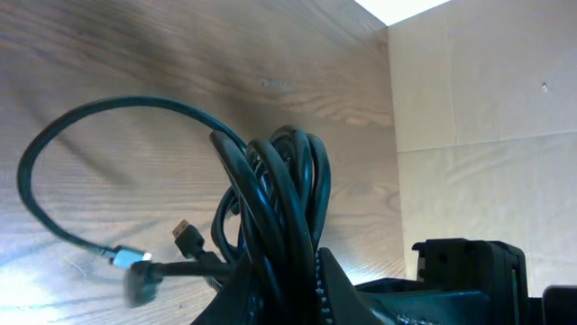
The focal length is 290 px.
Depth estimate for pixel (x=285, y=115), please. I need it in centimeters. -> 57 cm
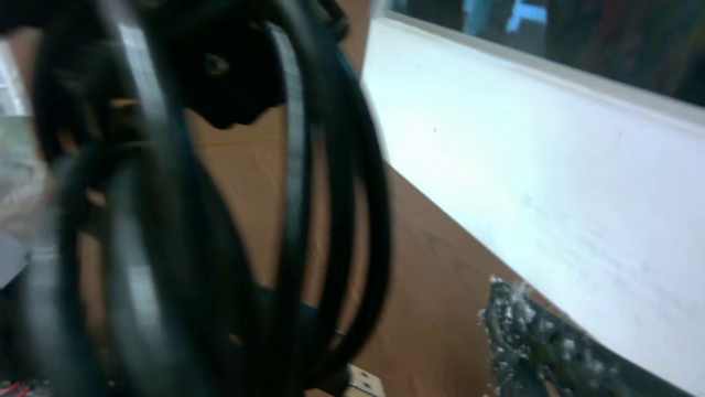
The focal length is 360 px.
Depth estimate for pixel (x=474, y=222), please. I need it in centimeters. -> 80 cm
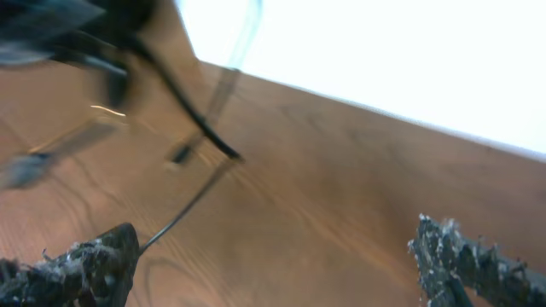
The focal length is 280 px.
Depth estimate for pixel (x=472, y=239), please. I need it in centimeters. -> 42 cm
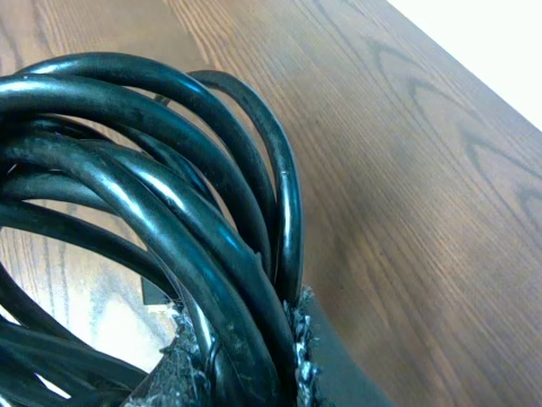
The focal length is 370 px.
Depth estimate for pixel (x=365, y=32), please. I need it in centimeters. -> 59 cm
